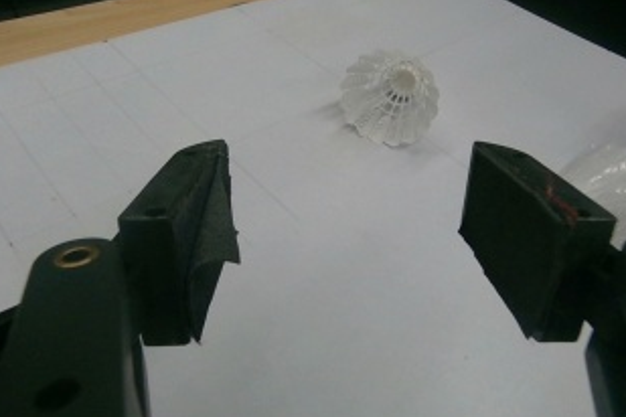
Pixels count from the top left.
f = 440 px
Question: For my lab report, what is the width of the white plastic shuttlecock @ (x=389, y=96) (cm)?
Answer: 6.2 centimetres

